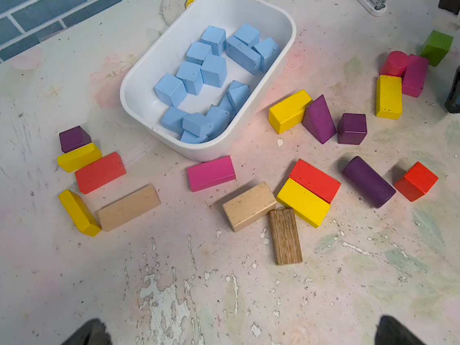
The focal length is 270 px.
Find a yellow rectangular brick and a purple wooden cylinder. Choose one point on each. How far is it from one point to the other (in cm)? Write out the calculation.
Yellow rectangular brick: pixel (296, 197), depth ≈ 33.8 cm
Purple wooden cylinder: pixel (375, 189), depth ≈ 32.4 cm
Difference across the image ≈ 9.1 cm
Depth difference = 33.8 - 32.4 = 1.4 cm
Total distance = √(difference across the image² + depth difference²) = √(9.1² + 1.4²) = 9.2 cm
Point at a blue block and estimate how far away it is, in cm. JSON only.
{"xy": [170, 90], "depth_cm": 39.0}
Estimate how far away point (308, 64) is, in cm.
43.5
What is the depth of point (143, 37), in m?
0.477
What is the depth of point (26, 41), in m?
0.482
